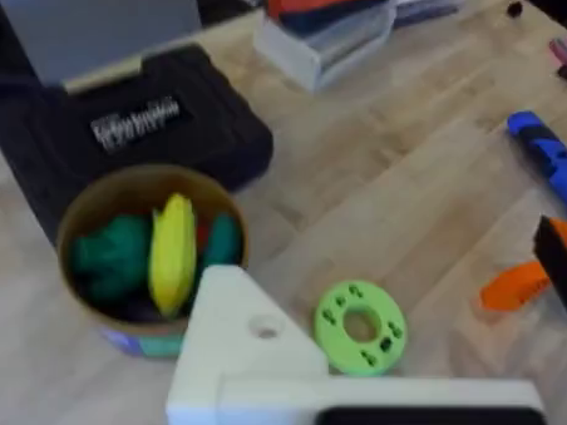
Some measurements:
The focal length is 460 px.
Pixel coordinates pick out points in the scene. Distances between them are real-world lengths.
### What's the spatial distance between the spot at pixel (x=309, y=132) and the spot at pixel (x=164, y=198)? Tell me briefly.
9.0 in

### Would you say the spot at pixel (x=226, y=113) sits under 30 in away from the camera? Reply YES or NO.
YES

### Seen from the camera, which is farther off, the spot at pixel (x=556, y=372) or the spot at pixel (x=73, y=280)? Answer in a sentence.
The spot at pixel (x=556, y=372) is further.

### Checking: how far is the spot at pixel (x=164, y=198) from my camera right now? Tell me briefly.
About 16.0 in.

### Is it the case that the spot at pixel (x=114, y=393) lies farther from the camera than the spot at pixel (x=370, y=97)? Reply YES or NO.
NO

